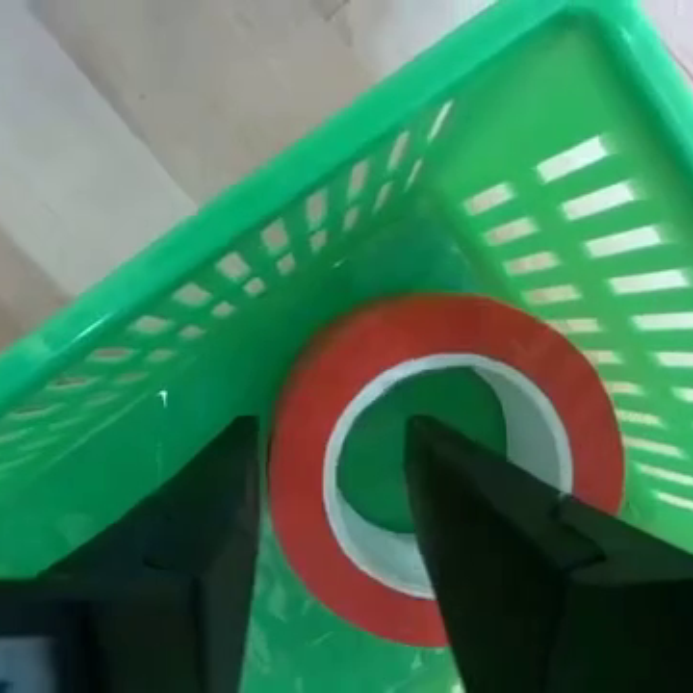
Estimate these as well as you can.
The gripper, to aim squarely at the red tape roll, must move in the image up.
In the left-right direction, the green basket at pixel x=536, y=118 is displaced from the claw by 2.4cm right.
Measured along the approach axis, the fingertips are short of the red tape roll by 0.7cm.
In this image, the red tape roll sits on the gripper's right.
